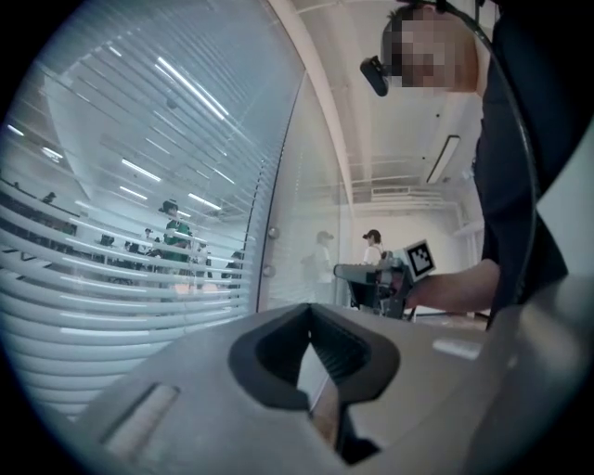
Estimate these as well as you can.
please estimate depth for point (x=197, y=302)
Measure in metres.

0.208

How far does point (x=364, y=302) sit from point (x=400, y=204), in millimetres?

3477

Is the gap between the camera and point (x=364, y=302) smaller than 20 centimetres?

no

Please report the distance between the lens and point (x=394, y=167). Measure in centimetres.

258.5

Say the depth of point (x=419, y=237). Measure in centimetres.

280.4

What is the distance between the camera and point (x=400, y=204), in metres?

2.801

